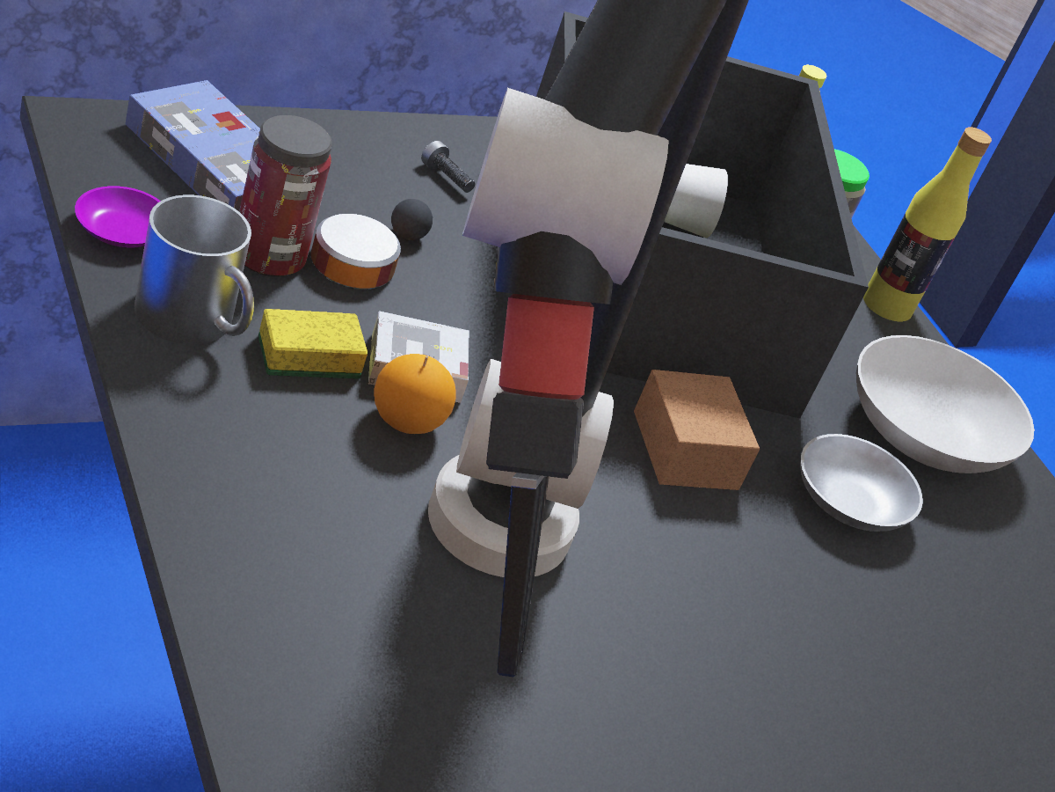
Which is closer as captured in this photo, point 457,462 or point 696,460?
point 457,462

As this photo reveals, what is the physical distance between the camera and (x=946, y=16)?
4597 millimetres

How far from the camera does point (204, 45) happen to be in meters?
2.11

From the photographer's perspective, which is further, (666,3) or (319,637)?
(319,637)

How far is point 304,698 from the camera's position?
1.22 meters

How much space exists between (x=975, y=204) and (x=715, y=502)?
1950 millimetres

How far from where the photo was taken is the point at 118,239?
1.56 m

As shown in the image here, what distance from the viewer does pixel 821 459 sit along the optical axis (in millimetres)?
1599

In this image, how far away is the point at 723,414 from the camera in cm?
153.5

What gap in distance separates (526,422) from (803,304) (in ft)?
2.06

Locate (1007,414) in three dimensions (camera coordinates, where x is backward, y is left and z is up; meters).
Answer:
(-1.711, -0.500, -0.019)

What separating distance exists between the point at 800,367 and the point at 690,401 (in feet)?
0.48

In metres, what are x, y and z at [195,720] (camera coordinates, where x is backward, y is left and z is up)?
(-1.182, 0.238, -0.233)

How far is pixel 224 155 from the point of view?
165.5 cm

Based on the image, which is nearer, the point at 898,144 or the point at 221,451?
the point at 221,451

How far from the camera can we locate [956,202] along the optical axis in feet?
5.78

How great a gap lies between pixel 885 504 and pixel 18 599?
1.20 metres
